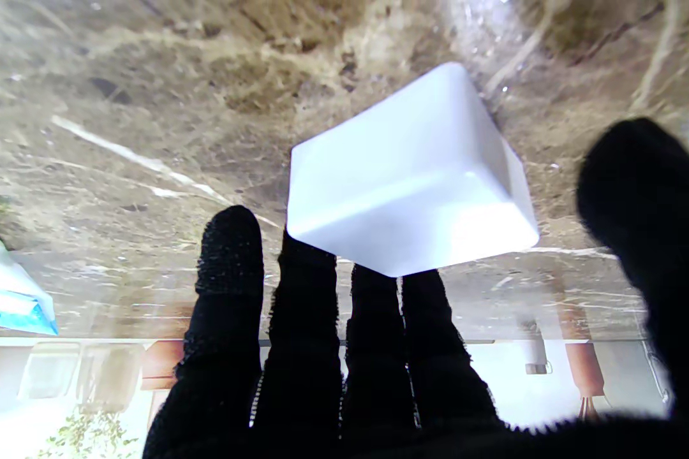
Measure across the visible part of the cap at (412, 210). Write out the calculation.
Physical span ~ 5.0 cm
Edges: (358, 114), (444, 266)
Span in the image = sqrt((444 - 358)**2 + (266 - 114)**2) = 175 px
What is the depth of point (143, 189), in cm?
12.8
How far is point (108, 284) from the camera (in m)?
0.24
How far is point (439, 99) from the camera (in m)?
0.08
